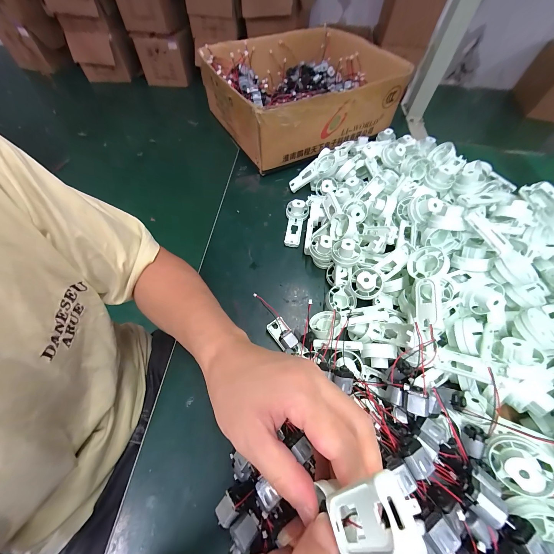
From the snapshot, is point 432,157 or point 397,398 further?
point 432,157

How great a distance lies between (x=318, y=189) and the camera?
454 mm

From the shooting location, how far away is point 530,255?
0.839 ft

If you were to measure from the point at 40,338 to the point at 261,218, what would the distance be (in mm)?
323

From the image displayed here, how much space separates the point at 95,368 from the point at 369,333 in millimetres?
329

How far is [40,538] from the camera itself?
276 millimetres

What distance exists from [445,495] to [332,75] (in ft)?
2.68

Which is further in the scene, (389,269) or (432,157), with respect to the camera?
(432,157)

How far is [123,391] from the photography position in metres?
0.35

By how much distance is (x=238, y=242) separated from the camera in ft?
1.28

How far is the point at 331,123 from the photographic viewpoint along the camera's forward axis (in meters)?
0.46

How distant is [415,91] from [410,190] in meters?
0.49

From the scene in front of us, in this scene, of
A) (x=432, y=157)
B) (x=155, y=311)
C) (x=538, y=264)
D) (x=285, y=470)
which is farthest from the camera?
(x=432, y=157)

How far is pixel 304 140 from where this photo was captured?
18.10 inches

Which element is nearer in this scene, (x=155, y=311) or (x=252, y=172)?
(x=155, y=311)

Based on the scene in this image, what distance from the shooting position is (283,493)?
139 millimetres

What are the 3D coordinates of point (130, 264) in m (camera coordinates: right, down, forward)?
(-0.175, -0.014, 0.280)

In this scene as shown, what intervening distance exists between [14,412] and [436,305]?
382 millimetres

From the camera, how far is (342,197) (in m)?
0.38

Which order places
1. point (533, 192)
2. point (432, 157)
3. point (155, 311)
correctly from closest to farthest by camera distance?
1. point (155, 311)
2. point (533, 192)
3. point (432, 157)

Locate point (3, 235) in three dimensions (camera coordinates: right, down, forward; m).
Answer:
(-0.203, -0.031, 0.173)

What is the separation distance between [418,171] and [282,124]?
9.63 inches

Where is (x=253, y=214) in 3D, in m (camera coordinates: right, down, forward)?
(-0.044, -0.114, 0.426)
